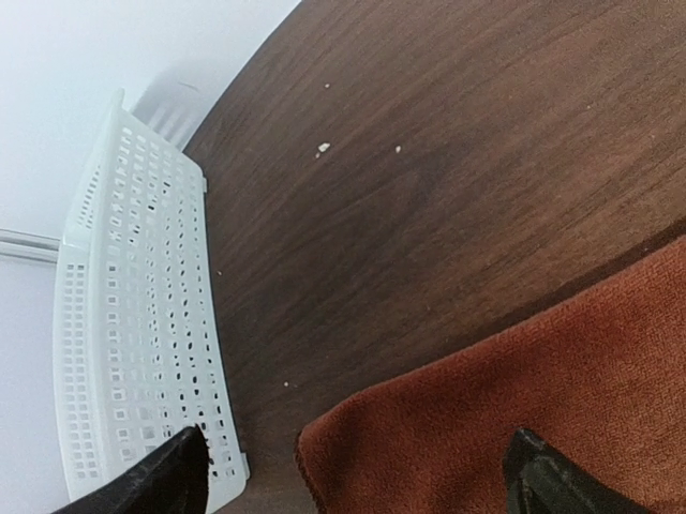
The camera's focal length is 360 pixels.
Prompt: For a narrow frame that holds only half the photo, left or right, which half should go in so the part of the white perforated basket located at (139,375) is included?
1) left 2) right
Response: 1

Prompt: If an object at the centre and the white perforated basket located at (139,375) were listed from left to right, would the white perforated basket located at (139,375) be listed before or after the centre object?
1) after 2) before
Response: 2

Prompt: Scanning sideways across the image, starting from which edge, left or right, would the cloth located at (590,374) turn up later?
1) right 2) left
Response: 2

